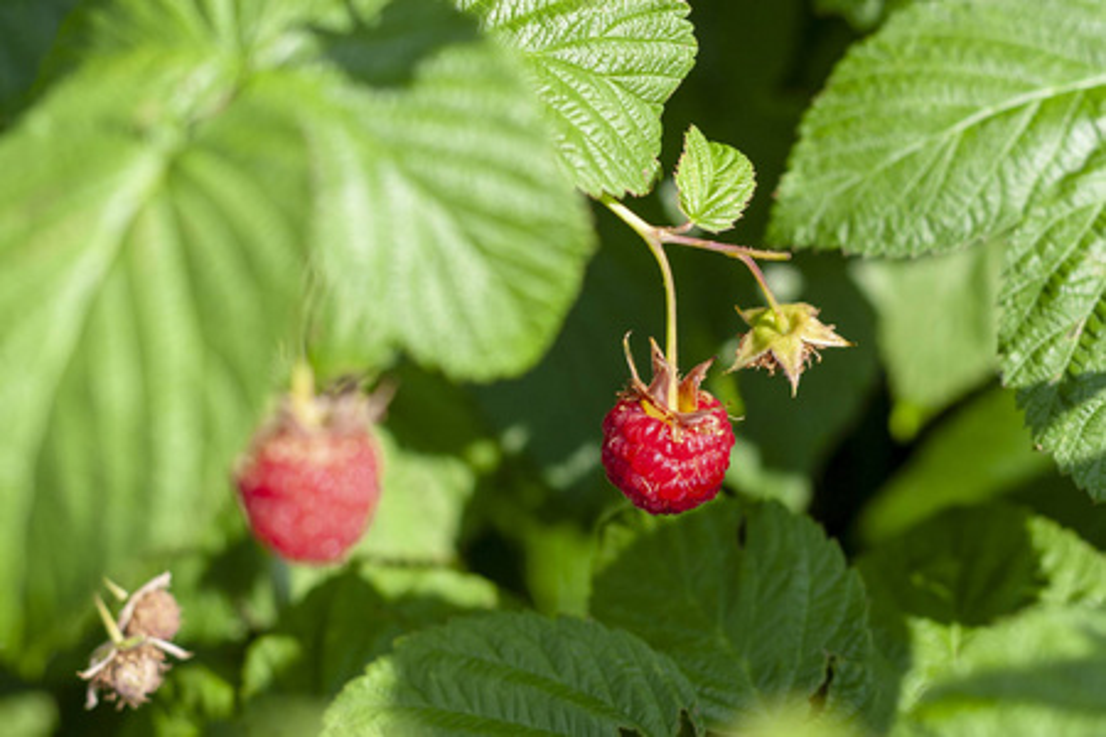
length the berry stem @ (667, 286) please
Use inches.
I make the berry stem @ (667, 286) about 0.9 inches.
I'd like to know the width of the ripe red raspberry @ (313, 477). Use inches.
Around 0.7 inches across.
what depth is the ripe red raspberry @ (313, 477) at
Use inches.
Looks like 8.6 inches.
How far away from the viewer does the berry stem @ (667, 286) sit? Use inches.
It's about 7.4 inches away.
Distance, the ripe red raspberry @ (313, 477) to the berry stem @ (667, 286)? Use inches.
My estimate is 2.2 inches.
